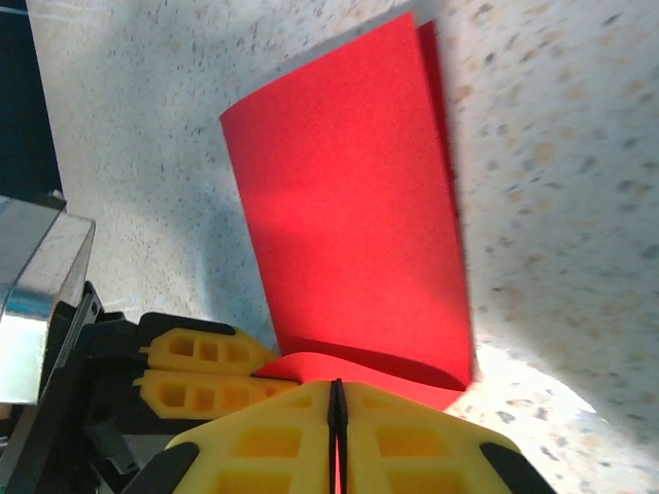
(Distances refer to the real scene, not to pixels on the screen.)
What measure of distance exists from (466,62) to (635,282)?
0.199 feet

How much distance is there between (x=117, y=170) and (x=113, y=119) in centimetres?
4.0

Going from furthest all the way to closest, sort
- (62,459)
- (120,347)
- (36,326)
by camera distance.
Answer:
(120,347), (62,459), (36,326)

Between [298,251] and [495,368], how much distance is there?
0.081m

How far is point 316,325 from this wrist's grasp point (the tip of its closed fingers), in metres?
0.064

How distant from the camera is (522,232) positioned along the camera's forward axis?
93 mm

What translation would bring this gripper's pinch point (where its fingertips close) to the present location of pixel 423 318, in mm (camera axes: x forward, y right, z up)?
(25, 26, 15)

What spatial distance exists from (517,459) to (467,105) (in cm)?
7.7

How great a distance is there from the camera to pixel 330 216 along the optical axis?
0.452ft

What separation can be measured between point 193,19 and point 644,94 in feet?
0.621

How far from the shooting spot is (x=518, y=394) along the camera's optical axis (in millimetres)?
101

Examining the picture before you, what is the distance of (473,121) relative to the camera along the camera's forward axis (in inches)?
3.82

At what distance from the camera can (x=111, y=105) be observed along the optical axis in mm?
312

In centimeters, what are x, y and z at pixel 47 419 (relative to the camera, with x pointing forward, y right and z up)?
(12.7, -9.0, -5.4)

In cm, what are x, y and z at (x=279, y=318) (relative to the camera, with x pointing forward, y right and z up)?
(17.6, -2.2, -2.9)

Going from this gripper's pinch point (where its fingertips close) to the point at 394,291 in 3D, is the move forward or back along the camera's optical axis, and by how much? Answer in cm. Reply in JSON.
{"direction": "forward", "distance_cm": 3.2}

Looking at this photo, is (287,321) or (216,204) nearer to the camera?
(287,321)

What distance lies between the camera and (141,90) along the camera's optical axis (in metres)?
0.258

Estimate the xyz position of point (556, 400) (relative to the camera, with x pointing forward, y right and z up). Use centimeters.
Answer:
(9.4, 5.3, -3.5)

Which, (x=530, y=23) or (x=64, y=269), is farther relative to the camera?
(x=64, y=269)

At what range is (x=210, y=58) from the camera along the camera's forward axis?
0.606ft

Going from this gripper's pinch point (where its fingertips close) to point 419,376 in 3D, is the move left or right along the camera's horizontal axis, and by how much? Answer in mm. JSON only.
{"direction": "right", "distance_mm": 26}

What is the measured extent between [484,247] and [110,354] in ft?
0.444

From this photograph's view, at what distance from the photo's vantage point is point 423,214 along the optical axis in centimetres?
11.1

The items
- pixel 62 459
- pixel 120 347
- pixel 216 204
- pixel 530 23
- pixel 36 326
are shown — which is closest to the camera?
pixel 530 23

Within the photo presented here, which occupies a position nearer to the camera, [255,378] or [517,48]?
[517,48]

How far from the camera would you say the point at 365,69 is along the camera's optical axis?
0.115 m
